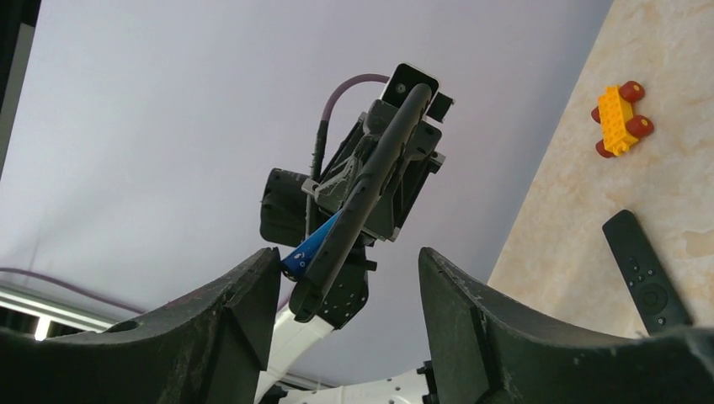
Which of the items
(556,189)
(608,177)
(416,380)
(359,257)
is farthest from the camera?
(556,189)

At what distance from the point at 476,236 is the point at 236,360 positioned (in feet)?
2.297

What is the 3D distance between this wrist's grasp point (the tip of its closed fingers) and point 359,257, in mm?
214

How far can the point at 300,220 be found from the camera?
0.345 meters

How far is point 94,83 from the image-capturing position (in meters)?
0.651

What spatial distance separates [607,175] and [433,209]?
0.304 meters

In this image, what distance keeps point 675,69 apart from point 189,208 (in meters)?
0.780

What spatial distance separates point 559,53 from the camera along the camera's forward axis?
0.678 meters

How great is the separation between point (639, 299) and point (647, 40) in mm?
372

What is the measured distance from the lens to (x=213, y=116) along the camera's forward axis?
0.671 m

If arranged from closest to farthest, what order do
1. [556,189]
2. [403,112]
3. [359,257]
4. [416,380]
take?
1. [403,112]
2. [359,257]
3. [416,380]
4. [556,189]

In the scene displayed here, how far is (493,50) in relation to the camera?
26.50 inches

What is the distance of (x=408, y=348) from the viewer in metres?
0.779

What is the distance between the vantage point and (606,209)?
473 millimetres

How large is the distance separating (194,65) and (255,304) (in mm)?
664

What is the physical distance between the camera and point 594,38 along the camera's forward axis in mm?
674

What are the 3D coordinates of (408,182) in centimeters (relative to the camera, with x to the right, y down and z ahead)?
(3.8, -1.6, 27.0)

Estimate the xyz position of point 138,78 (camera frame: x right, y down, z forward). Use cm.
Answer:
(-39.6, -22.8, 65.3)

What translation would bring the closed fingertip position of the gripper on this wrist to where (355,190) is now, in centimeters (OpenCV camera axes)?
(0.3, -2.7, 1.1)

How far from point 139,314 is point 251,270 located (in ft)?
2.534

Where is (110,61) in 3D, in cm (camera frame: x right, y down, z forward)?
(-44.2, -25.7, 64.5)

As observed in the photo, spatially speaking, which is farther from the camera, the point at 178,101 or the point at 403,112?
the point at 178,101

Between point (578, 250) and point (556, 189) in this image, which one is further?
point (556, 189)

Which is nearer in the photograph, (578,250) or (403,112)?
(403,112)

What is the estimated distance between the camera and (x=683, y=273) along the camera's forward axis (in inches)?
13.97

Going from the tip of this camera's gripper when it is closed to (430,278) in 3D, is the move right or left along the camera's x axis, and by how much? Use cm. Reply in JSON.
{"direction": "right", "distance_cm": 3.0}

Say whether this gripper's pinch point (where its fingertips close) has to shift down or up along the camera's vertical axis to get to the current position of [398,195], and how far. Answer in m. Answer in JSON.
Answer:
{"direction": "up", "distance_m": 0.026}
